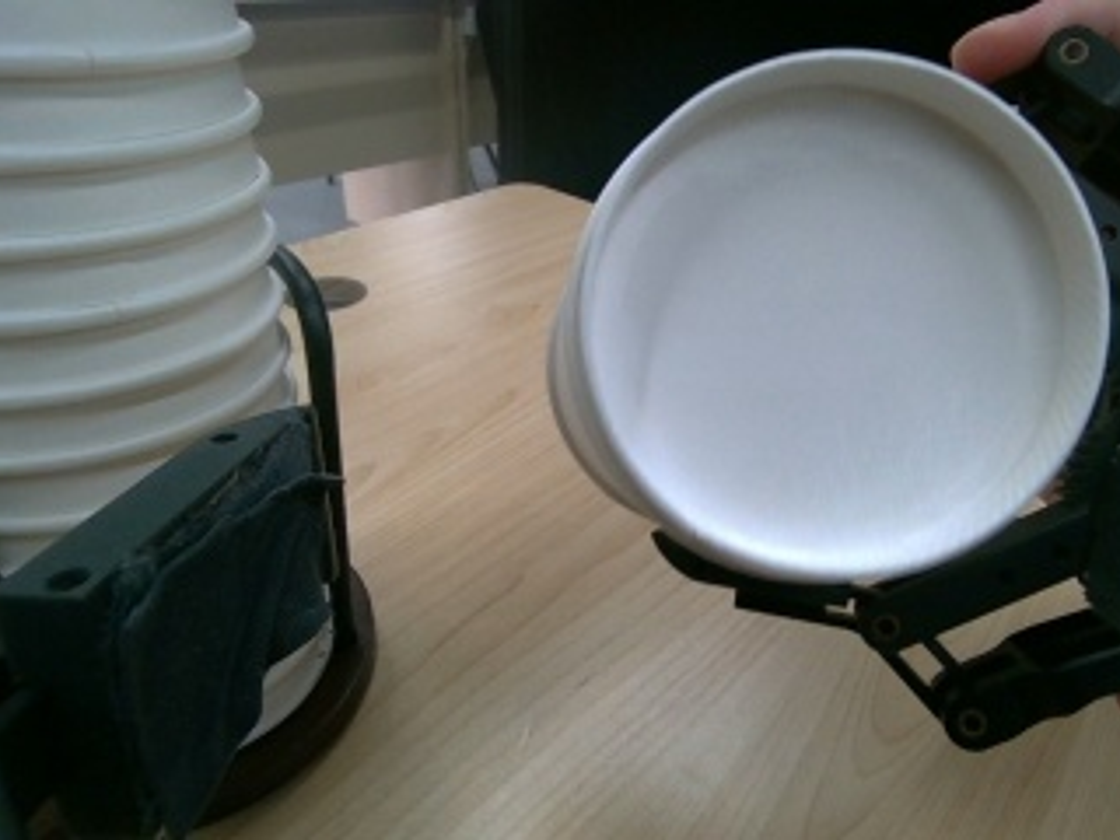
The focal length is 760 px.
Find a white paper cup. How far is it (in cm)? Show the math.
Pixel: (831, 348)
Edge pixels: (754, 571), (923, 63)
Span in the image = √((923 − 754)² + (571 − 63)²) = 535 px
Real span ≈ 6.3 cm
Distance = focal length × real span / span in the image = 760 × 6.3 / 535 = 8.9 cm
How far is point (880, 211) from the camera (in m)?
0.095
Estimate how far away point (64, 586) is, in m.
0.061
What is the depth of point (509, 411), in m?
0.370
